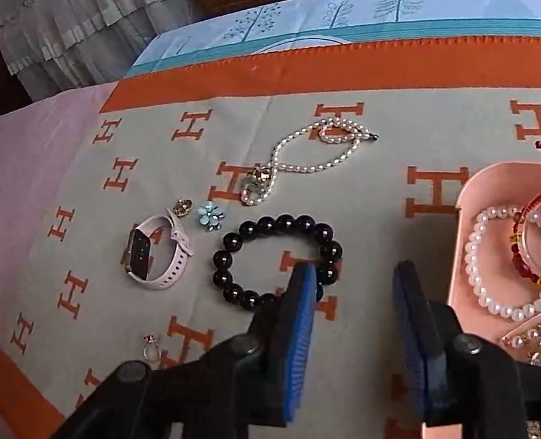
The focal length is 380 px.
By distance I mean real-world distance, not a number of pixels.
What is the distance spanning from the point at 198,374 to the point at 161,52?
0.59m

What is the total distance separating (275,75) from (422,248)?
0.26 metres

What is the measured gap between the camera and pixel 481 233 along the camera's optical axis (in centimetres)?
21.0

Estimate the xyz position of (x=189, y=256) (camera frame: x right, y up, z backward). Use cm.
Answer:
(-6.8, -3.2, -31.0)

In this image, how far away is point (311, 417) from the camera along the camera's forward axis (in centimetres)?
20.8

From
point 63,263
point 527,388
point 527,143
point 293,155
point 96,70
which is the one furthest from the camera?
point 96,70

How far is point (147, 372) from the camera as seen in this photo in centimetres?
7.7

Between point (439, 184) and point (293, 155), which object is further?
point (293, 155)

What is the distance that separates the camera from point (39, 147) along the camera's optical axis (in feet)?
3.00

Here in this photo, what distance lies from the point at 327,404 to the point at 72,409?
0.25m

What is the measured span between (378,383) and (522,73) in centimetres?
27.9

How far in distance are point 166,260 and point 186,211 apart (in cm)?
4.8

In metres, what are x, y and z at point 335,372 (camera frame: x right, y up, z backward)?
(0.036, -0.095, -0.215)

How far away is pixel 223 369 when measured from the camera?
3.00 inches

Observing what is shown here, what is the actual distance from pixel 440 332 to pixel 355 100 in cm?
27.6

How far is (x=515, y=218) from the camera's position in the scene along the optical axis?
19.1 centimetres

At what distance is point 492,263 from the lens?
0.20m

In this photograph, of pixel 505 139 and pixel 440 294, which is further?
pixel 505 139

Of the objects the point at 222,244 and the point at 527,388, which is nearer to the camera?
the point at 527,388

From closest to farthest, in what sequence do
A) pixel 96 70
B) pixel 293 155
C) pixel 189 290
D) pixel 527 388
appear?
pixel 527 388 → pixel 189 290 → pixel 293 155 → pixel 96 70

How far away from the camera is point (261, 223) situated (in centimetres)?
28.0

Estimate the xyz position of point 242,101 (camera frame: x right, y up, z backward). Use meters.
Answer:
(-0.033, 0.124, -0.387)

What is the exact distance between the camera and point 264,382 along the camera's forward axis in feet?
0.25
